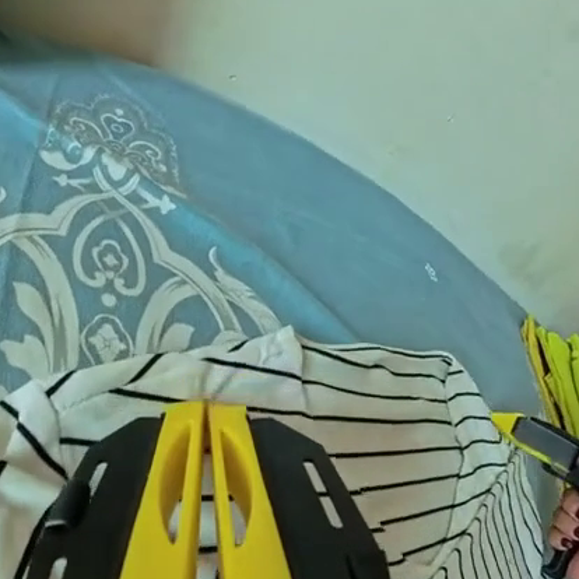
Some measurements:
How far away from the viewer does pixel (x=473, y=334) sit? approx. 81.1 cm
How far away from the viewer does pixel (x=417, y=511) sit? approx. 40.2 cm
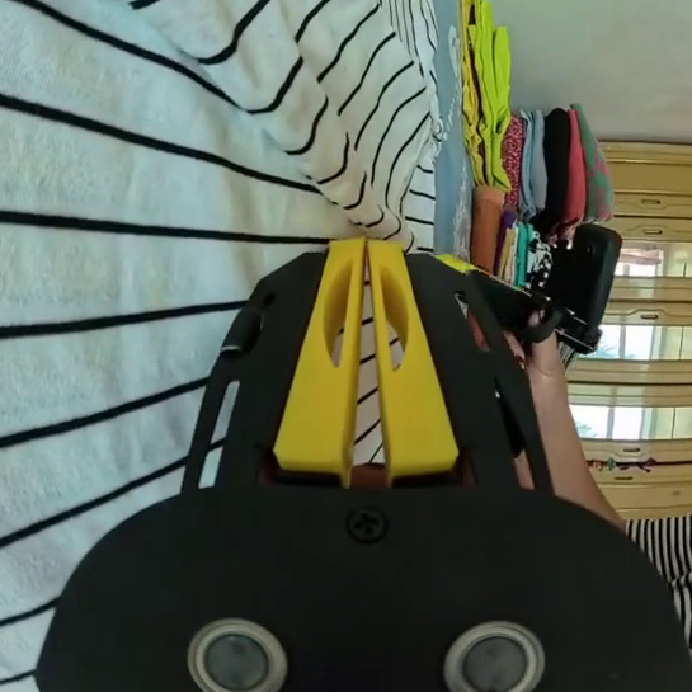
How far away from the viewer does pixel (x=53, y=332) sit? approx. 10.7 cm
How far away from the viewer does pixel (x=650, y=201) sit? approx. 178.9 cm
